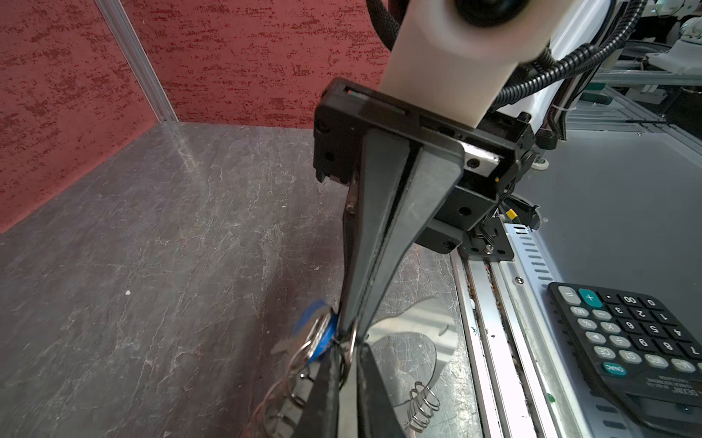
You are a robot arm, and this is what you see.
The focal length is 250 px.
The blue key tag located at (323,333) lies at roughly four inches from the camera.
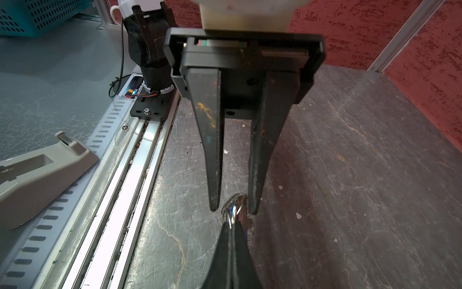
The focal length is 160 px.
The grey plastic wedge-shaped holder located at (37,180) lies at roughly eight inches from the camera.
